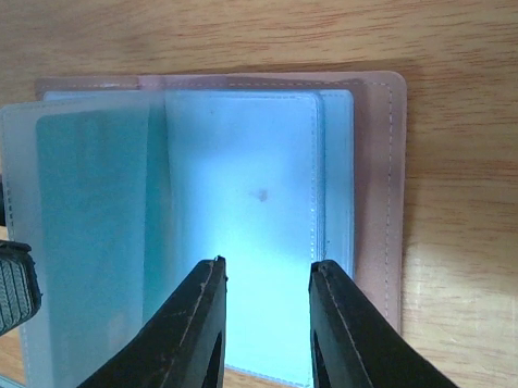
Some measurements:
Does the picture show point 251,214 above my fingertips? Yes.
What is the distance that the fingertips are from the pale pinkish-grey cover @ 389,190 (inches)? My estimate: 2.0 inches.
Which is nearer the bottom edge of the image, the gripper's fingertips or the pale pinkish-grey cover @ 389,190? The gripper's fingertips are closer to the bottom edge than the pale pinkish-grey cover @ 389,190.
